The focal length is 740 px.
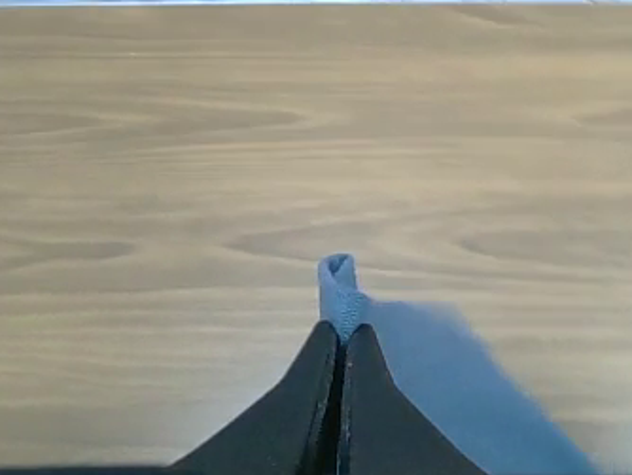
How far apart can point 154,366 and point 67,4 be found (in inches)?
9.07

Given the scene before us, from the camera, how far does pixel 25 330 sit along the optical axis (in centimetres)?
40.9

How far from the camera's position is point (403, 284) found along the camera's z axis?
378 millimetres

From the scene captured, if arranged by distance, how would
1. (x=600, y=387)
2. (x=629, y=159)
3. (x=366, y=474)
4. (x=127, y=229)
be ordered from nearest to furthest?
1. (x=366, y=474)
2. (x=600, y=387)
3. (x=629, y=159)
4. (x=127, y=229)

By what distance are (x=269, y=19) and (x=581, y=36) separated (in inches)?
6.98

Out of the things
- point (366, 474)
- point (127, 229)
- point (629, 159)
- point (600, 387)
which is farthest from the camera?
point (127, 229)

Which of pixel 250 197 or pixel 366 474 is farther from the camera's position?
pixel 250 197

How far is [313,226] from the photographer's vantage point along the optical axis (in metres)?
0.396

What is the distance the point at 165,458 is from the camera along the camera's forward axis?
376 mm

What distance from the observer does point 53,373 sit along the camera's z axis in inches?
15.73

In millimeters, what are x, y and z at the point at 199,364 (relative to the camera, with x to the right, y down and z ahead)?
(-59, 65, 386)

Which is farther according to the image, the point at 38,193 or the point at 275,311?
the point at 38,193

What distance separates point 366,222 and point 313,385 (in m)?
0.286

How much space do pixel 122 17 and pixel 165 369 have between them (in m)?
0.213

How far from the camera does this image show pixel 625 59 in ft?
1.278

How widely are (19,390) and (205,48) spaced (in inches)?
8.45

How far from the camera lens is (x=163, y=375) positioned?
1.274 ft

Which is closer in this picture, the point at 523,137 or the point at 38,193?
the point at 523,137

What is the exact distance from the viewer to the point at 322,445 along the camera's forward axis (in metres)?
0.090

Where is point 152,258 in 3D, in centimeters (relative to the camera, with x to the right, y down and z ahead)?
(-8.7, 1.1, 40.7)

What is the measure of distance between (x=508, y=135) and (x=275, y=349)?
0.546ft

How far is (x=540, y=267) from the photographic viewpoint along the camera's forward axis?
0.368m

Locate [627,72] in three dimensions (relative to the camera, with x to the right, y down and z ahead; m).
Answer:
(0.168, -0.089, 0.387)
